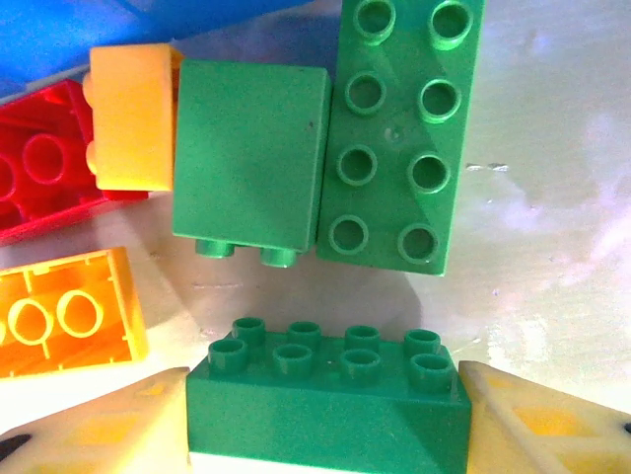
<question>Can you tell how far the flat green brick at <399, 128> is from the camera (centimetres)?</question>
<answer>8.7</answer>
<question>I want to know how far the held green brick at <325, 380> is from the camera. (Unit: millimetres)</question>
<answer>83</answer>
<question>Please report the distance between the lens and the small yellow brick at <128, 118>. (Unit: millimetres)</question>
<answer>85</answer>
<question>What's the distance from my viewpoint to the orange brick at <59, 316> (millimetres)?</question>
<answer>109</answer>
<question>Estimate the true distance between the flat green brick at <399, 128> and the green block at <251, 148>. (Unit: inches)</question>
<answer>1.3</answer>
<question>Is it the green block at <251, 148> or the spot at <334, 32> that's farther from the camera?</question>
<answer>spot at <334, 32></answer>
